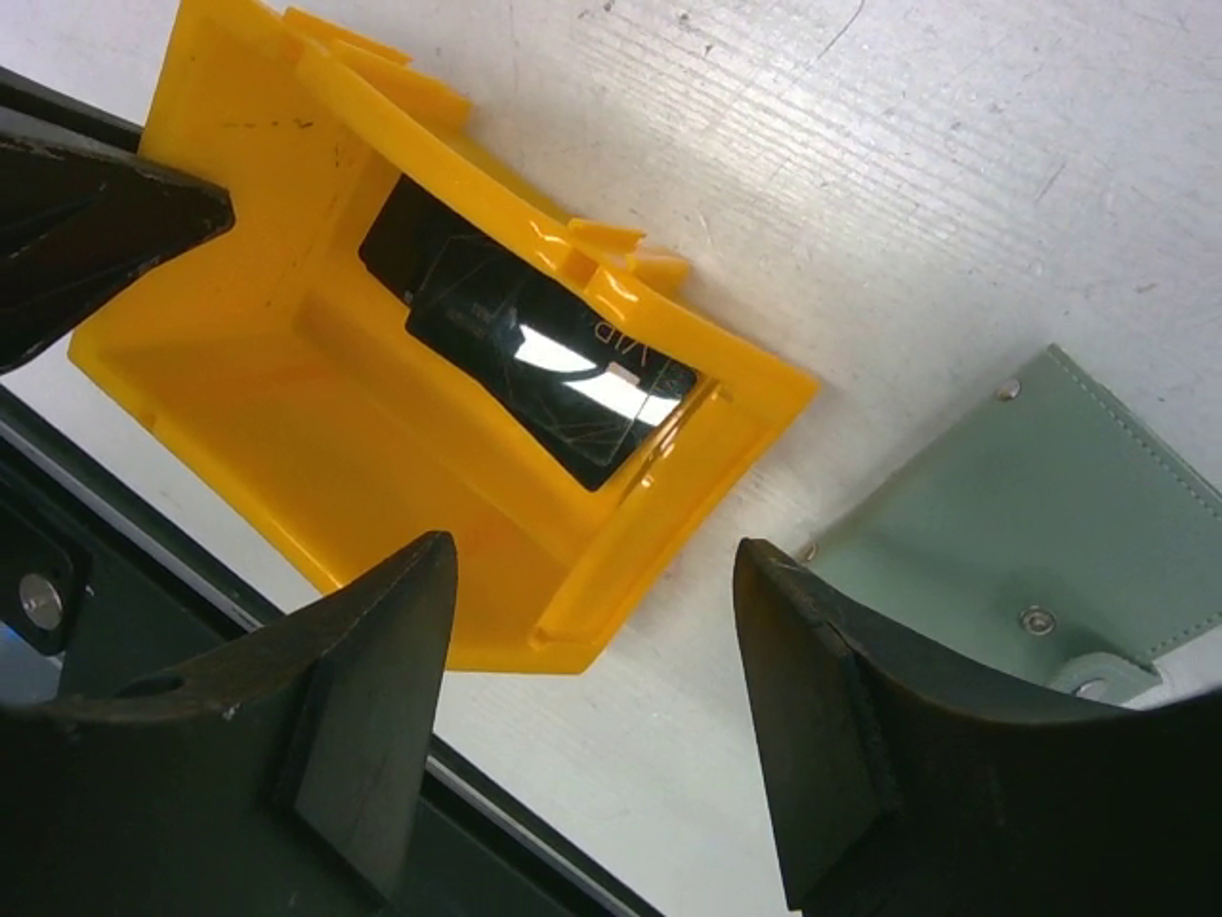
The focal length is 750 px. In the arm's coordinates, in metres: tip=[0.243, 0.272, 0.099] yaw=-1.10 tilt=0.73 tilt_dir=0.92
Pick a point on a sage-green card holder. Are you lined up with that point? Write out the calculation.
Sage-green card holder: at (1032, 526)
Spot straight below the gripper: (652, 499)
Gap right in the image ≈ 0.091 m
Gap up in the image ≈ -0.010 m
Image right, in the arm's axes = (cos(yaw), sin(yaw)) = (cos(-1.10), sin(-1.10)) = (0.454, -0.891)
Image up, in the arm's axes = (-sin(yaw), cos(yaw)) = (0.891, 0.454)
Move = gap right × image right + gap up × image up = 0.091 × (0.454, -0.891) + (-0.010) × (0.891, 0.454) = (0.032, -0.086) m
Target = tip + move = (0.243, 0.272) + (0.032, -0.086) = (0.275, 0.186) m
Distance to move = √(0.032² + (-0.086)²) = 0.092 m
Lined up (within 0.02 m)? 0.092 ≥ 0.02, so no
